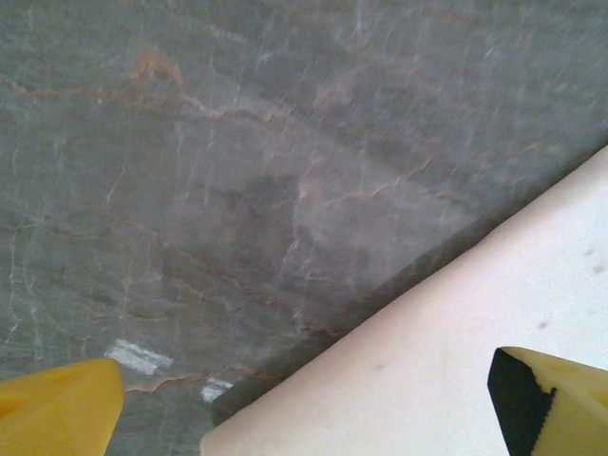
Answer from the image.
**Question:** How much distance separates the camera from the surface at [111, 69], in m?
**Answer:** 0.151 meters.

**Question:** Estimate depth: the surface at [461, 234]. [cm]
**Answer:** 17.0 centimeters.

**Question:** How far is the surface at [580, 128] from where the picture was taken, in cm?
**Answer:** 17.2 centimeters.

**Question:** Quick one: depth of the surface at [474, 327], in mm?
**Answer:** 173 millimeters.

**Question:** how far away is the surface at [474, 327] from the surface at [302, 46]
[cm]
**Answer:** 14.8 centimeters.

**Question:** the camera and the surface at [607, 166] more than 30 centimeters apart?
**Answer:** Nope.

